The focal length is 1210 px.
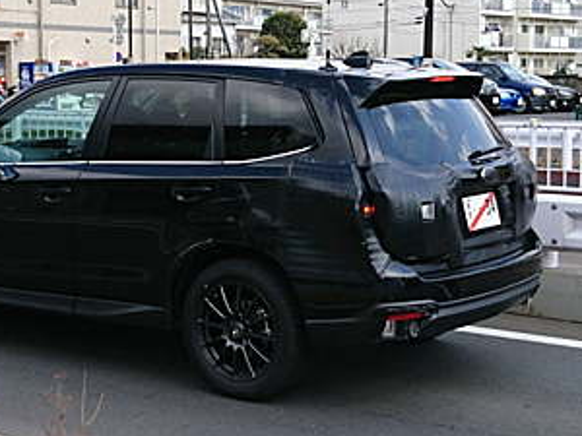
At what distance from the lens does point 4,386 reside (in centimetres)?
682

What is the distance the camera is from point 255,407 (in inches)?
255

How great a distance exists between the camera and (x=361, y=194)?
605 centimetres

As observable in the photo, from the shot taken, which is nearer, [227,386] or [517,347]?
[227,386]

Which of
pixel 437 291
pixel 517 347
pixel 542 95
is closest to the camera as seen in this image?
pixel 437 291

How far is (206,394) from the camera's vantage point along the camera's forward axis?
6734 mm

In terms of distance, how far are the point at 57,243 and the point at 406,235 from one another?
2221 millimetres

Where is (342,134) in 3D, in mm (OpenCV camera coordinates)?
(262, -427, 6189)

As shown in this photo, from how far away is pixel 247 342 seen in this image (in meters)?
6.50

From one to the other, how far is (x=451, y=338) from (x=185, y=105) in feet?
8.28

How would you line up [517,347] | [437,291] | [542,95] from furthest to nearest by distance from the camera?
[542,95] → [517,347] → [437,291]

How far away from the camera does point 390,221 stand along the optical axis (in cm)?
607

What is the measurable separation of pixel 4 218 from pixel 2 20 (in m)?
46.0

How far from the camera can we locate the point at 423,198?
6143mm

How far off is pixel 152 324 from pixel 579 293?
126 inches

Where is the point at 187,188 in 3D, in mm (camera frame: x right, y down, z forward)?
(-567, -159, 6568)

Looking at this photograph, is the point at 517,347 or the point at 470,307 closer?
the point at 470,307

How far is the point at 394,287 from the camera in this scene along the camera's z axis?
6065 mm

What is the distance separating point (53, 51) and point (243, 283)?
4893 centimetres

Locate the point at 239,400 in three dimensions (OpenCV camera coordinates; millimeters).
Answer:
(-281, 993, 6583)

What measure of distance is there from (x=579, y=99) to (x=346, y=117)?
34155mm

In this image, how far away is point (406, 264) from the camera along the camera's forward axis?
6.13m

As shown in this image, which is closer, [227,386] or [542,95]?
[227,386]
